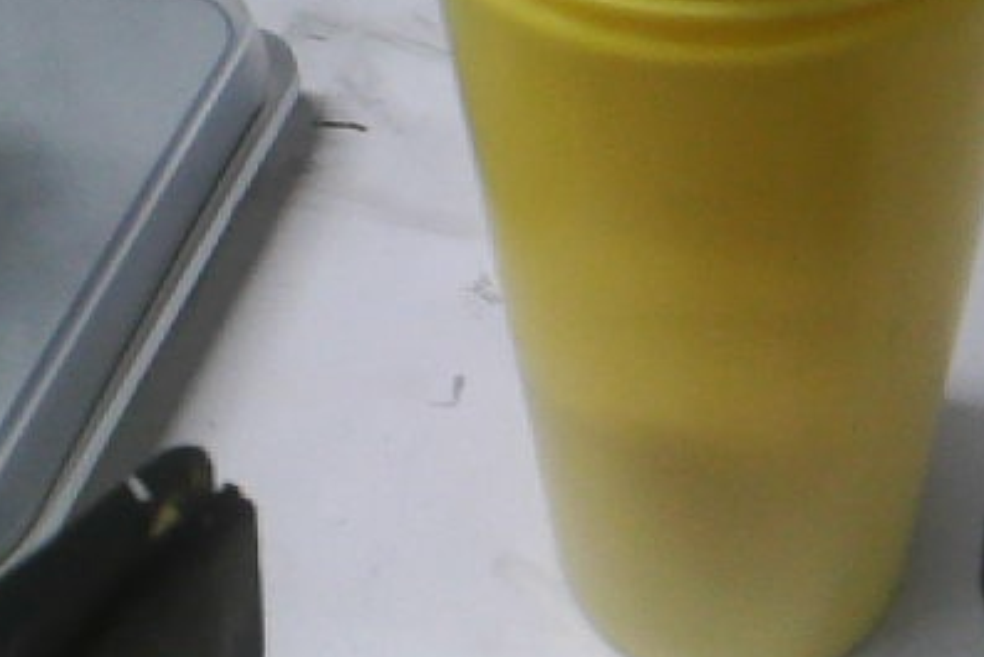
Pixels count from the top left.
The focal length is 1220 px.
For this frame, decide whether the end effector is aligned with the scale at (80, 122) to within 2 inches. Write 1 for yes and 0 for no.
0
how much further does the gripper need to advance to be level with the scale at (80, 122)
about 14.8 centimeters
